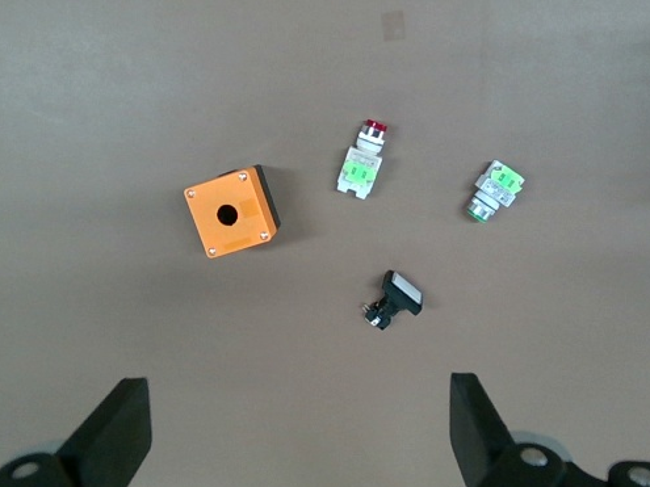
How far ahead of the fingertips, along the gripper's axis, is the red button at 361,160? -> 15.0 inches.
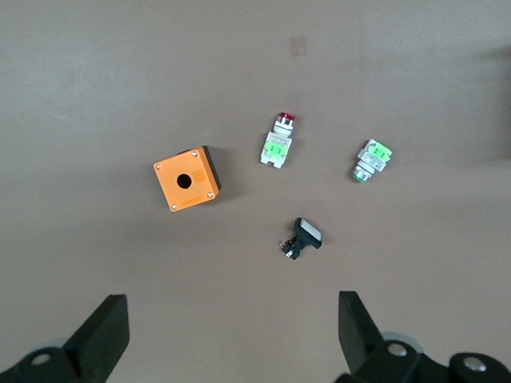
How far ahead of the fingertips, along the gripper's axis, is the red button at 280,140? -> 15.0 inches.
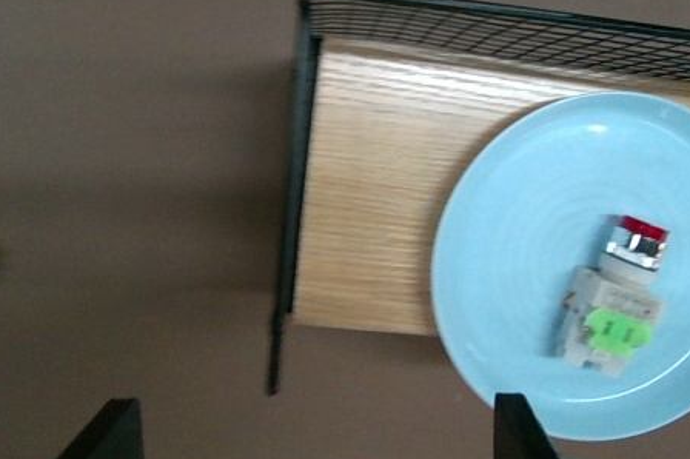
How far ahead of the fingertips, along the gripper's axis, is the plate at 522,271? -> 6.2 inches.
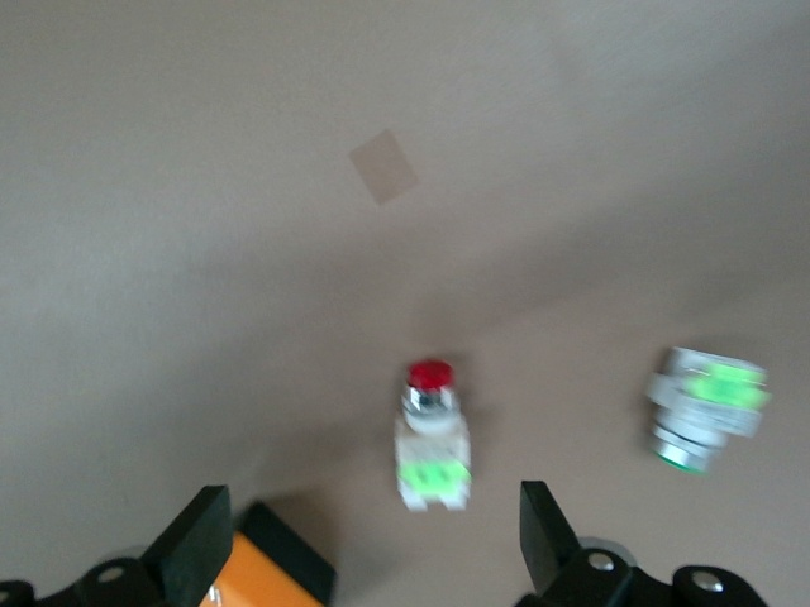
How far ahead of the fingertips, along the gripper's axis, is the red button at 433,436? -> 3.5 inches.
